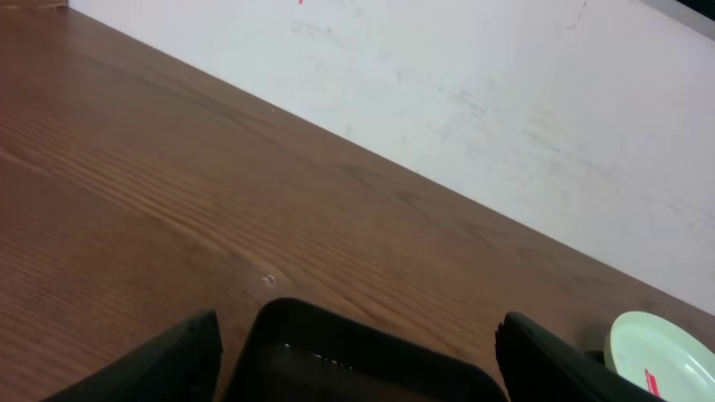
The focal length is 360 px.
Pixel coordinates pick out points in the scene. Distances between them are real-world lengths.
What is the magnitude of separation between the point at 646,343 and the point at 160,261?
1.667 feet

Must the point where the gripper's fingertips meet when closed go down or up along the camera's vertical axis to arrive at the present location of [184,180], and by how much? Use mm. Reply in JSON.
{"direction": "up", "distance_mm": 56}

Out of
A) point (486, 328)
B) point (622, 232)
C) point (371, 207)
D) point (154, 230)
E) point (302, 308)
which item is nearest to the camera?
point (302, 308)

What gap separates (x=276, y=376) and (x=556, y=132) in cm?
52.6

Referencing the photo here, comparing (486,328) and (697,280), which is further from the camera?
(697,280)

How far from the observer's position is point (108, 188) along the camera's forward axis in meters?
0.311

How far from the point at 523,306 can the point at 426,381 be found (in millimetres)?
223

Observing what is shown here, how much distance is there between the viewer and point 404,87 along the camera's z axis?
1.809 feet

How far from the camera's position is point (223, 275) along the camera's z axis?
11.47 inches

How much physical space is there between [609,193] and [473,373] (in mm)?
485

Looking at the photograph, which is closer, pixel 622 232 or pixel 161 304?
pixel 161 304

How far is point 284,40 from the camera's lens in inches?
21.29

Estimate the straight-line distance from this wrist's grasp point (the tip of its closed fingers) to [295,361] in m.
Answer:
0.183

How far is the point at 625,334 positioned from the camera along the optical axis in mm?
398

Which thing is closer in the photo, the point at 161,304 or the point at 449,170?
the point at 161,304

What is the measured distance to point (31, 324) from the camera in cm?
20.8

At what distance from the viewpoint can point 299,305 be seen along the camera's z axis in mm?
245

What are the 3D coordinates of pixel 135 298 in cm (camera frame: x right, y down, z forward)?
(-15.3, 6.6, 24.6)

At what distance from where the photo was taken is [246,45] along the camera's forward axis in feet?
1.809

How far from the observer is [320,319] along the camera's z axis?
0.249m

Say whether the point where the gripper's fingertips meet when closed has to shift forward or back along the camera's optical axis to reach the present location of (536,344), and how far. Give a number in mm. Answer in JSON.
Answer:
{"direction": "back", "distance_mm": 19}

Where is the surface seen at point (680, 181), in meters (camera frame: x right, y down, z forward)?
(0.506, -0.033, 0.567)

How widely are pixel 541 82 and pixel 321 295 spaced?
444 mm

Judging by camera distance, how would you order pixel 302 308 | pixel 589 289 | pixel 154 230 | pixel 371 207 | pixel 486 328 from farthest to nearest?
1. pixel 589 289
2. pixel 371 207
3. pixel 486 328
4. pixel 154 230
5. pixel 302 308

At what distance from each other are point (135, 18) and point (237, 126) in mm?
264

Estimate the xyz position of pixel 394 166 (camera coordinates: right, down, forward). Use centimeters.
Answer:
(5.7, -5.8, 59.9)

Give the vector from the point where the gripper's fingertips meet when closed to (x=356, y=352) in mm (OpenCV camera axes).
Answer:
(-1, 74, 165)
